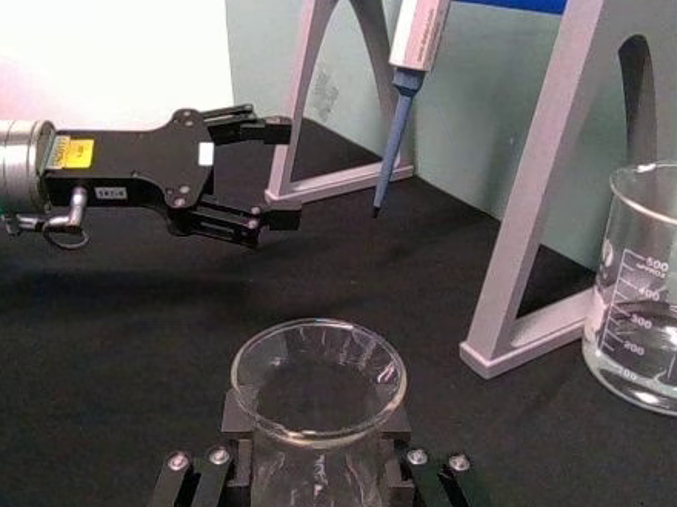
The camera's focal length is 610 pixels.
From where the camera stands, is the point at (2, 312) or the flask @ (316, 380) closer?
The flask @ (316, 380)

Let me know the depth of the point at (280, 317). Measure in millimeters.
425 millimeters

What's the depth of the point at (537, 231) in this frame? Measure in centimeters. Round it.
34 centimeters

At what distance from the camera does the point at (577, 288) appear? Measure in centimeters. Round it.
46 centimeters

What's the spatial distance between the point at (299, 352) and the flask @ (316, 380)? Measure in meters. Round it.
0.01 meters

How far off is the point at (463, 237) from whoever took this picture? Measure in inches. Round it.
21 inches

